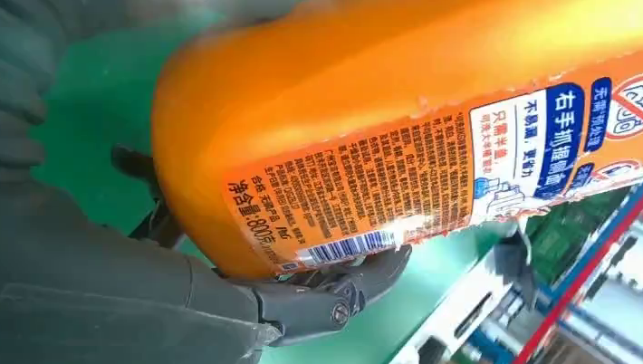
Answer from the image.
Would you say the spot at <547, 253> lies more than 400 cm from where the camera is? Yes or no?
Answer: no
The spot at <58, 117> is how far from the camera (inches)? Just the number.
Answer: 7.1
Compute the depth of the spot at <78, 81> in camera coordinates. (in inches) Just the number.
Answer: 7.0
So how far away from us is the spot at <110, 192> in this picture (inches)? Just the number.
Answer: 8.4
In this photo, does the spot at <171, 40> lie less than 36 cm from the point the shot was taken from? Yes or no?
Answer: yes
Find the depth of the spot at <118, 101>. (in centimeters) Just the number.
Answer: 19.5
